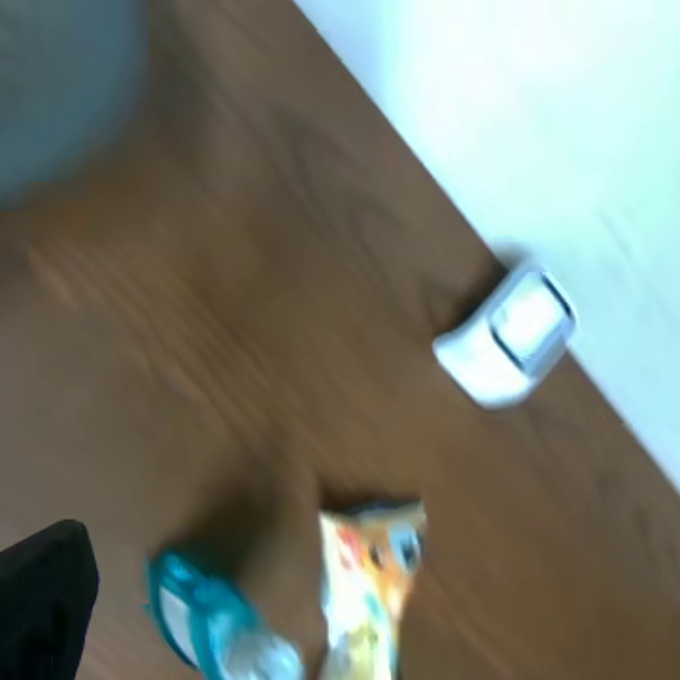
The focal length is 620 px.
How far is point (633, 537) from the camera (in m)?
0.769
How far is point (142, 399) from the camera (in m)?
0.453
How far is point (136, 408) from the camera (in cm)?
45.0
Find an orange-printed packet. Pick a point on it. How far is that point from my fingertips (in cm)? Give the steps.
Where the fingertips would meet: pixel (390, 557), depth ≈ 9.5 cm
Orange-printed packet: pixel (373, 537), depth ≈ 48.9 cm
Ahead = object depth - fingertip depth = 48.9 - 9.5 = 39.4 cm
Right of the fingertips ≈ -1.8 cm
Down from the fingertips ≈ 12.3 cm
Distance = √(ahead² + right² + down²) = √(39.4² + (-1.8)² + 12.3²) = 41.3 cm
